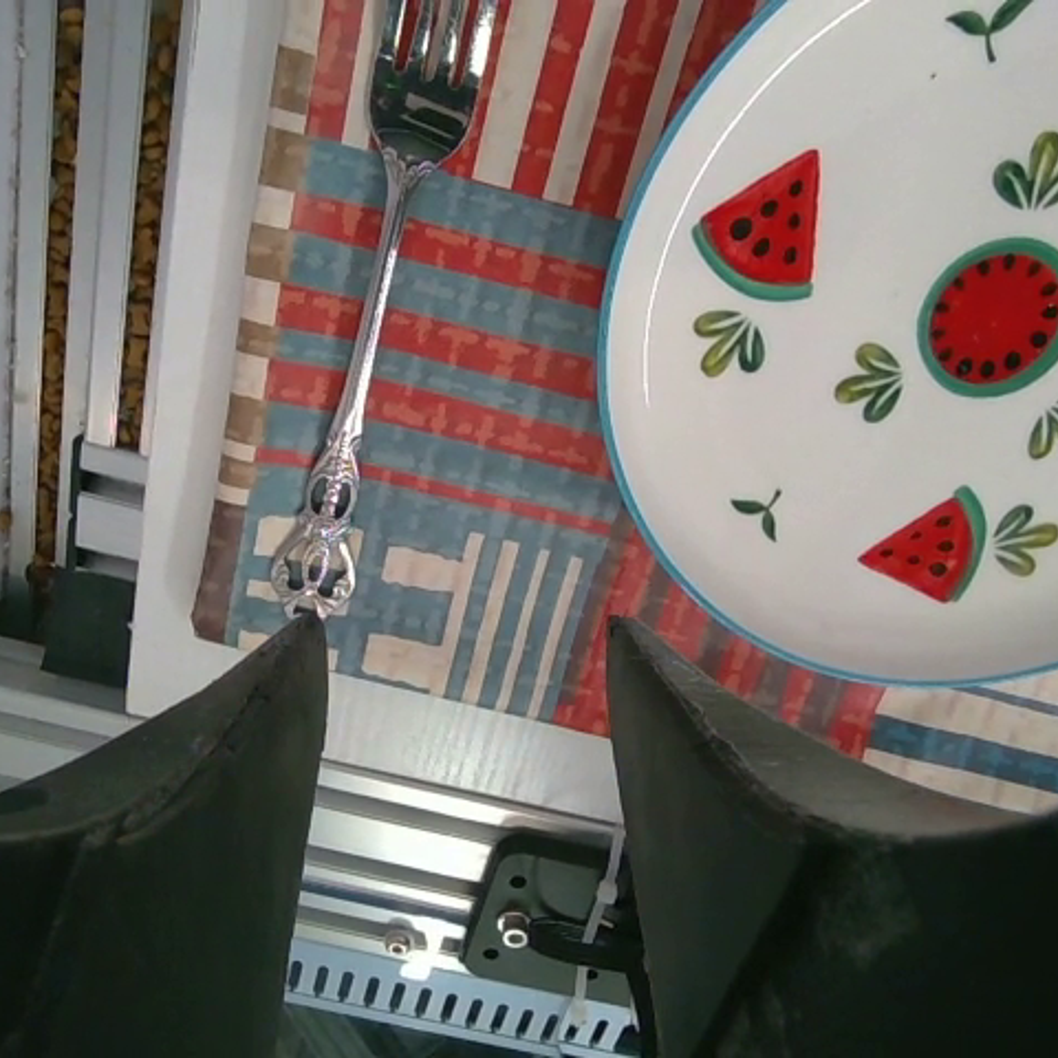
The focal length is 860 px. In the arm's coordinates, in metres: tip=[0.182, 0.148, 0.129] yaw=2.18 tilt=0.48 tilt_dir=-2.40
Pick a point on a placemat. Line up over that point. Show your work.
Placemat: pixel (497, 545)
Going straight down, the gripper lands at: (494, 443)
Error right in the image ≈ 0.001 m
Error up in the image ≈ -0.034 m
Image right, in the arm's axes = (cos(yaw), sin(yaw)) = (cos(2.18), sin(2.18)) = (-0.572, 0.820)
Image up, in the arm's axes = (-sin(yaw), cos(yaw)) = (-0.820, -0.572)
Move = error right × image right + error up × image up = 0.001 × (-0.572, 0.820) + (-0.034) × (-0.820, -0.572) = (0.027, 0.020) m
Goal = tip + move = (0.182, 0.148) + (0.027, 0.020) = (0.209, 0.168) m
Distance to move = √(0.027² + 0.020²) = 0.034 m
Lined up already (within 0.02 m)? 0.034 ≥ 0.02, so no
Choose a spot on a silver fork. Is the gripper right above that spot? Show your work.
Silver fork: pixel (422, 100)
Going straight down, the gripper lands at: (494, 443)
Error right in the image ≈ -0.018 m
Error up in the image ≈ 0.090 m
Image right, in the arm's axes = (cos(yaw), sin(yaw)) = (cos(2.18), sin(2.18)) = (-0.572, 0.820)
Image up, in the arm's axes = (-sin(yaw), cos(yaw)) = (-0.820, -0.572)
Move = error right × image right + error up × image up = -0.018 × (-0.572, 0.820) + 0.090 × (-0.820, -0.572) = (-0.064, -0.066) m
Goal = tip + move = (0.182, 0.148) + (-0.064, -0.066) = (0.118, 0.082) m
Distance to move = √((-0.064)² + (-0.066)²) = 0.092 m
Lined up (within 0.02 m)? 0.092 ≥ 0.02, so no
